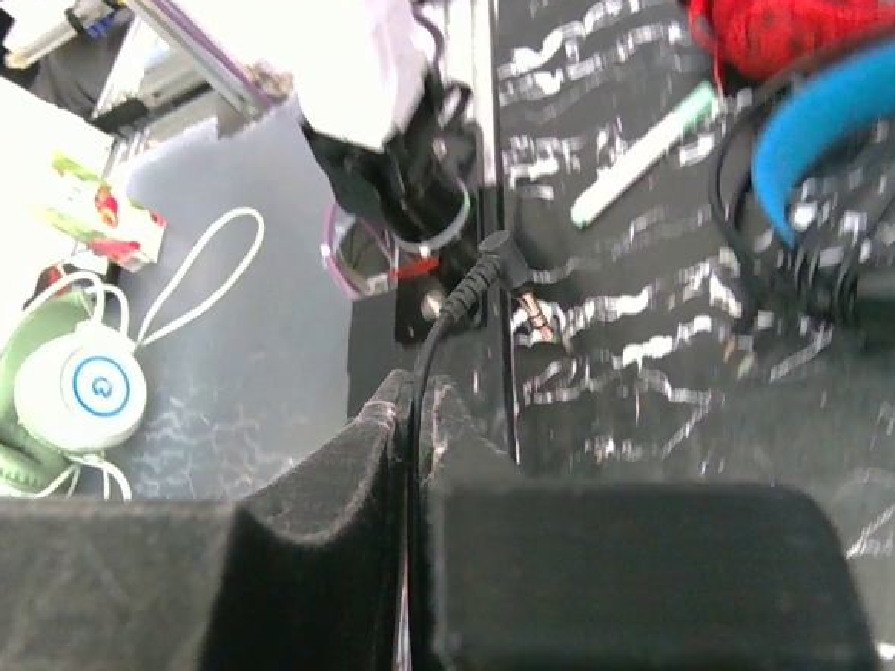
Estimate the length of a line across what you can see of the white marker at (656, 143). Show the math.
Physical span ≈ 12.7 cm
Edges: (571, 219), (715, 91)
Apparent span = √((715 − 571)² + (219 − 91)²) = 193 px
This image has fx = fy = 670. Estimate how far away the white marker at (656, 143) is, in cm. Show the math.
Depth = focal length × physical span / apparent span = 670 × 12.7 / 193 = 44.1 cm
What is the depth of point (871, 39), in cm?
35.0
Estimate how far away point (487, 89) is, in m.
0.567
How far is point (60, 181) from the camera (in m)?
0.634
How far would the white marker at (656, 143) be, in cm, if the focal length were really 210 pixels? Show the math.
Depth = focal length × physical span / apparent span = 210 × 12.7 / 193 = 13.8 cm
